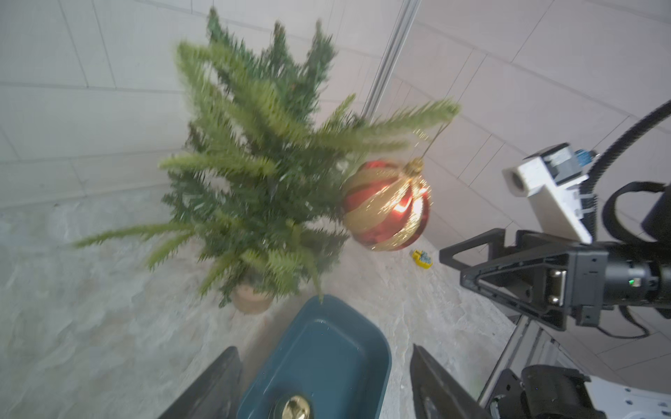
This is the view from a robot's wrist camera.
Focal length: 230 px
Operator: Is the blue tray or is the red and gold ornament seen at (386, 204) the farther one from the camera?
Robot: the blue tray
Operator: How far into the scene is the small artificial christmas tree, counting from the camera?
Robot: 0.19 m
